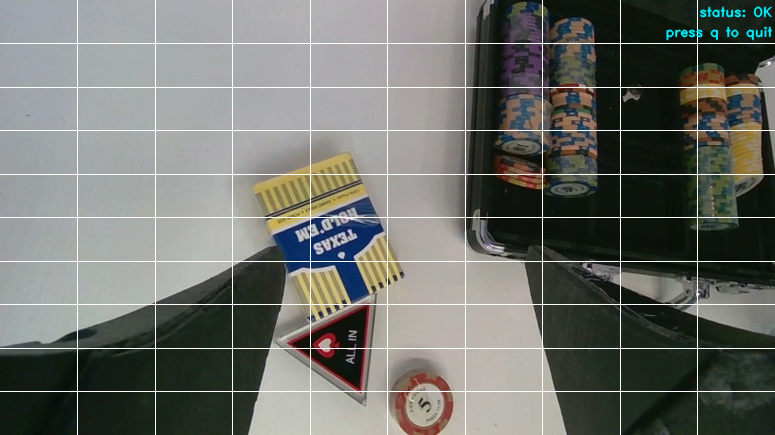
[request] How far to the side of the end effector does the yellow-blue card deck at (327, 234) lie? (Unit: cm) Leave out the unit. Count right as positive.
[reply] -5.1
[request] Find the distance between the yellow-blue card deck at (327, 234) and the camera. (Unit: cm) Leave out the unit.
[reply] 26.3
